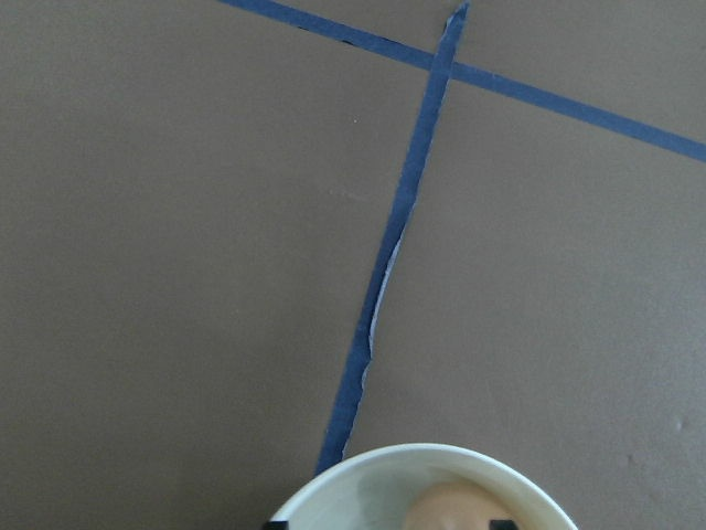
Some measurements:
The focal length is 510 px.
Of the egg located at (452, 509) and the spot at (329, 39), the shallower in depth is the egg located at (452, 509).
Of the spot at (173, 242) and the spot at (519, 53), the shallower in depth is the spot at (173, 242).
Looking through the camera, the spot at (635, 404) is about 22.5 centimetres away.
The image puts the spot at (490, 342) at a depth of 22.4 centimetres.
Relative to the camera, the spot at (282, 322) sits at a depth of 21.7 centimetres.
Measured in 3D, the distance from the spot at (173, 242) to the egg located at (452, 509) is 15.8 centimetres.
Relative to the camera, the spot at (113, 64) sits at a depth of 23.4 centimetres.
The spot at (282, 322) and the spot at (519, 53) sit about 18.1 centimetres from each other.
